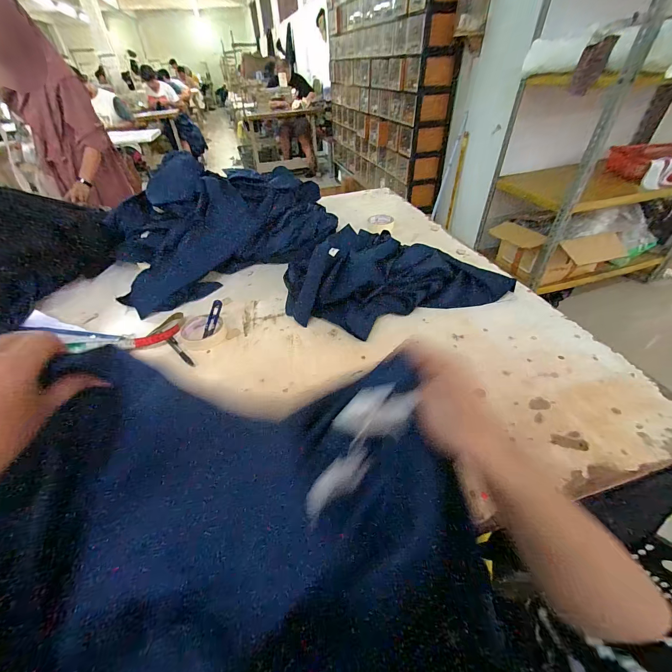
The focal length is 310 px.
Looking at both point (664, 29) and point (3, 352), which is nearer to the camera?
point (3, 352)

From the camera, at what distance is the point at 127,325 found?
2.223 feet

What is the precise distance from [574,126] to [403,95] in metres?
1.122

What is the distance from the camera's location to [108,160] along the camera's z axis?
4.836 ft

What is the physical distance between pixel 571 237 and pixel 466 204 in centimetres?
62.0

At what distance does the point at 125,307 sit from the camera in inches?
28.67

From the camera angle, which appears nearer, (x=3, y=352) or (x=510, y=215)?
(x=3, y=352)

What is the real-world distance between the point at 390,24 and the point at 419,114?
587 millimetres

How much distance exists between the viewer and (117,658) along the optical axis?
0.779 feet

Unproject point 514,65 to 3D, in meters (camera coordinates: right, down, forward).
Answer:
(0.818, -1.242, 1.432)

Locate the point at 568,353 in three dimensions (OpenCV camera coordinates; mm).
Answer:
(404, 31, 542)

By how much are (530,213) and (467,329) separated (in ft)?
4.294

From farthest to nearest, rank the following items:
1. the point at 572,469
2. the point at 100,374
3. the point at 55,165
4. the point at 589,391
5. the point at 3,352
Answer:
the point at 55,165, the point at 589,391, the point at 572,469, the point at 100,374, the point at 3,352

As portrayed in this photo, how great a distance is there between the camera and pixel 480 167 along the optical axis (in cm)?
177.1

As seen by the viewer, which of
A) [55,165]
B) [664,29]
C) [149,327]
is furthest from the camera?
[55,165]

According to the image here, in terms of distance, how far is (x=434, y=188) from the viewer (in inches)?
87.02

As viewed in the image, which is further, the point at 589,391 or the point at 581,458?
the point at 589,391

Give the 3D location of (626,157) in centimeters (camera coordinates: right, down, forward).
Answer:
(142.0, -87.4, 152.6)

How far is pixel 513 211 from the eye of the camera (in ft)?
5.347

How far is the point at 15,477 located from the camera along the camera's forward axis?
0.704ft

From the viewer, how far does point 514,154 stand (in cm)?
154.1

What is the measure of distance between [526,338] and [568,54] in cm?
136.8

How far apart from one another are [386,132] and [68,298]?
229.1 cm
